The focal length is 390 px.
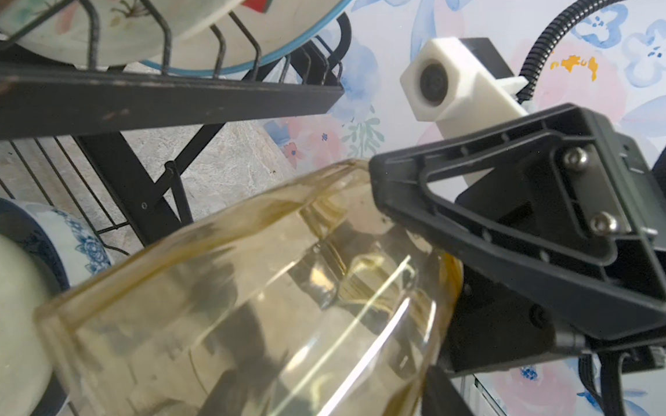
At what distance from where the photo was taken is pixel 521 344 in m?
0.145

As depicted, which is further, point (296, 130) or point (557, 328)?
point (296, 130)

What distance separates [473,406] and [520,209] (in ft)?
1.875

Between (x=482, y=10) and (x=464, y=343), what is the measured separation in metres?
0.517

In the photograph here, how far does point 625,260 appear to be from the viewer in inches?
4.35

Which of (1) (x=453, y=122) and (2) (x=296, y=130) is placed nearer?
(1) (x=453, y=122)

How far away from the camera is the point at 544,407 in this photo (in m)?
0.661

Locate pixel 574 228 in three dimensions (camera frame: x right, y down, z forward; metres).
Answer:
(0.071, 0.005, 0.117)

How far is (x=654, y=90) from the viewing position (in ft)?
1.607

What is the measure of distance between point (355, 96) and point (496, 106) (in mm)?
488

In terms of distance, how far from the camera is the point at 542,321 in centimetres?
14.0

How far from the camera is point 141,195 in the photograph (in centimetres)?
33.3

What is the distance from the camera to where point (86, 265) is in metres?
0.204

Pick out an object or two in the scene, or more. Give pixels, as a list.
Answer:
- amber tumbler [253, 337]

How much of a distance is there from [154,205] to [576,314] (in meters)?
0.310

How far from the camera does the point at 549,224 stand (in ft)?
0.408

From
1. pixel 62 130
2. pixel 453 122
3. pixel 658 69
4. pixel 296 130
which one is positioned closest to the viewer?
pixel 62 130

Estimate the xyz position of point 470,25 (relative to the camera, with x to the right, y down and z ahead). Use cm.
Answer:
(20.2, -25.2, 55.2)
